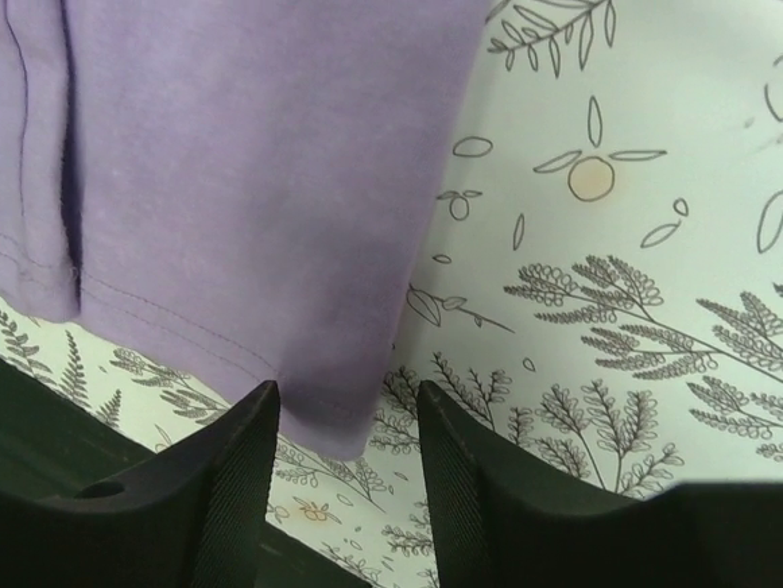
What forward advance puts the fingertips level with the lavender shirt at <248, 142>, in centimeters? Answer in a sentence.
To be level with the lavender shirt at <248, 142>, the gripper must still advance 3.3 cm.
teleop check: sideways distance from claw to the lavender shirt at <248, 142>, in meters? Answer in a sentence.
With respect to the gripper tips, the lateral displacement of the lavender shirt at <248, 142> is 0.023 m to the left.
